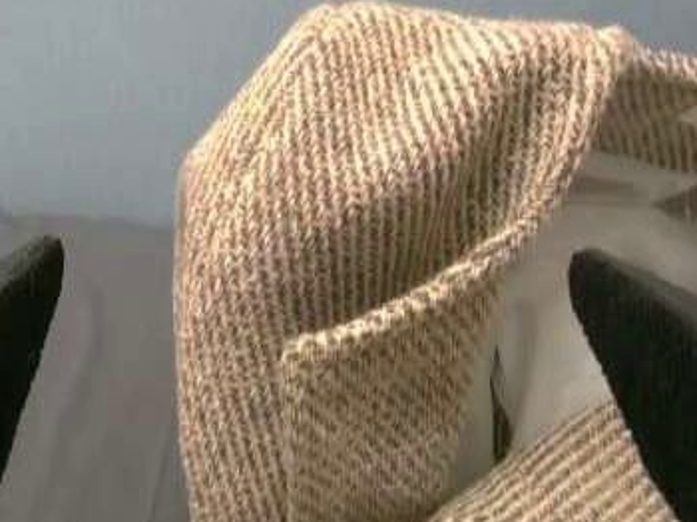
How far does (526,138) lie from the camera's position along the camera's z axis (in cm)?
22.6

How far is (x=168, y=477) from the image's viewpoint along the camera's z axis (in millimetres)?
352

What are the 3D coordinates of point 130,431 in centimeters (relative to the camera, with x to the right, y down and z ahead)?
(-13.2, 7.7, 37.5)

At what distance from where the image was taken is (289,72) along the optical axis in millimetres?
239

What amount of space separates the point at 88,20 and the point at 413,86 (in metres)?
0.48

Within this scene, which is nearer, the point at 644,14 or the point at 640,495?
the point at 640,495

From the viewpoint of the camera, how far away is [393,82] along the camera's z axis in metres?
0.23

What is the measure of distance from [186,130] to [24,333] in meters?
0.57

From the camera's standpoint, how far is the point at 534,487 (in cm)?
24.3

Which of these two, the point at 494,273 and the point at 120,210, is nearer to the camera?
the point at 494,273

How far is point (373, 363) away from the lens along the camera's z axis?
22.2cm

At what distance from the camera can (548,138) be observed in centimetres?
22.3

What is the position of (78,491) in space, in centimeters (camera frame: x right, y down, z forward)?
(-14.8, 9.5, 33.6)

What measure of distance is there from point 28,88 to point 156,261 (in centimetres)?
22.3

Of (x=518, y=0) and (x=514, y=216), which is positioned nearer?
(x=514, y=216)

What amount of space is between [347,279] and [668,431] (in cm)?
13.2

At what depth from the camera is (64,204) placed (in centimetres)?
66.2

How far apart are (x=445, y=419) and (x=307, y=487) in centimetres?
5.4

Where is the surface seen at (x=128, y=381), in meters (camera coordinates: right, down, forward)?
(-0.145, 0.060, 0.409)

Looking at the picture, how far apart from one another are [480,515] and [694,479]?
0.14 m

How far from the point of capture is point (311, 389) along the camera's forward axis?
0.712 ft
